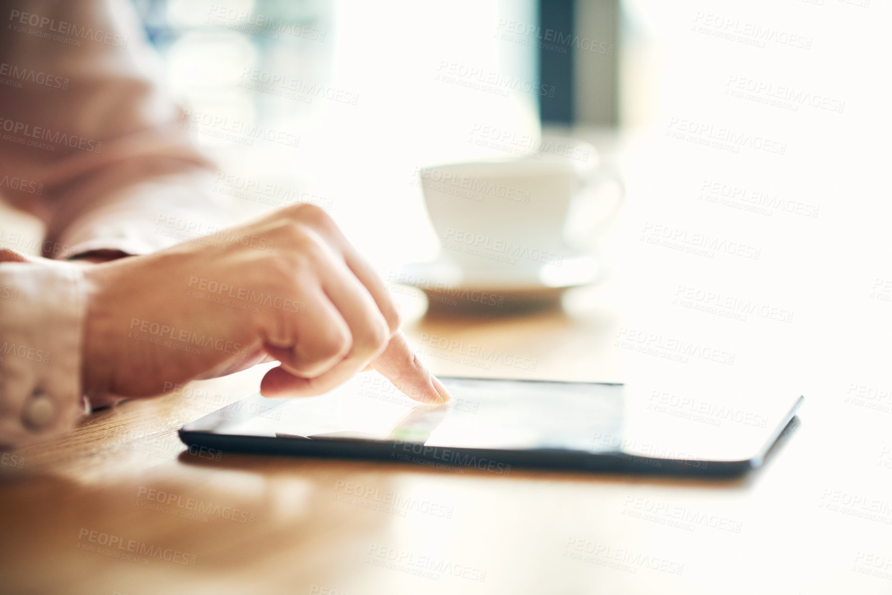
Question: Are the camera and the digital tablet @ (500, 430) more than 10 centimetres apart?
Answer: Yep

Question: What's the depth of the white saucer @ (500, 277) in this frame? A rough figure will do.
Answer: The image puts the white saucer @ (500, 277) at a depth of 50 centimetres.

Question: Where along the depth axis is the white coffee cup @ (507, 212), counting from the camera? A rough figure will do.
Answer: Seen from the camera, the white coffee cup @ (507, 212) lies at a depth of 50 centimetres.

